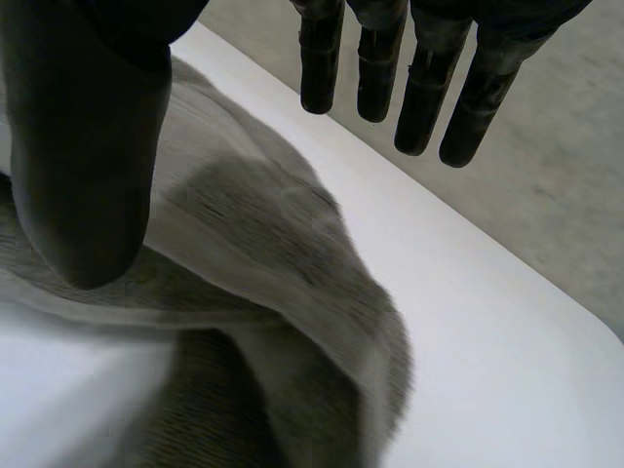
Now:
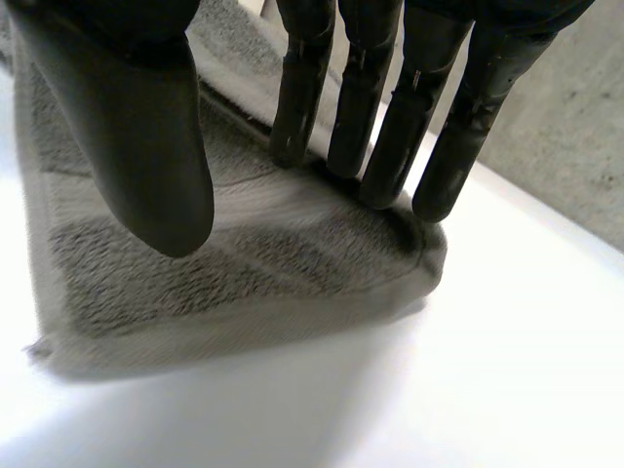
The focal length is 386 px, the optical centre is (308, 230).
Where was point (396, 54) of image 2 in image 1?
[256, 7]
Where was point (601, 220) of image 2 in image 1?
[421, 169]
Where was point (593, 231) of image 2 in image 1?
[415, 178]
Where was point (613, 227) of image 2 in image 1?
[429, 174]
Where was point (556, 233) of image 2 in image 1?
[377, 180]
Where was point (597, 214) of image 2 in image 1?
[418, 163]
